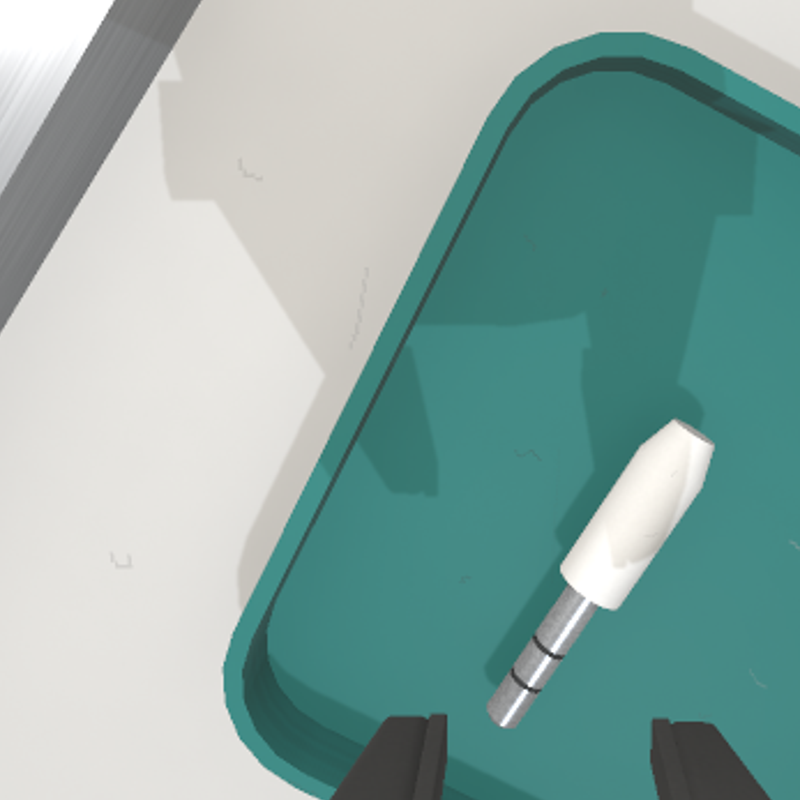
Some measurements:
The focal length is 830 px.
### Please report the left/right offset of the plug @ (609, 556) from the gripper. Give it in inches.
Approximately 0.4 in right.

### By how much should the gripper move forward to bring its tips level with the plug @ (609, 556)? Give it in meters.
Around 0.026 m forward.

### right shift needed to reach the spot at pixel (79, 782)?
No

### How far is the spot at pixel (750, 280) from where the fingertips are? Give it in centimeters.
Approximately 7.8 cm.

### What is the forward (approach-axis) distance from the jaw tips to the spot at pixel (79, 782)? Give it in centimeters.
Still 4.2 cm.

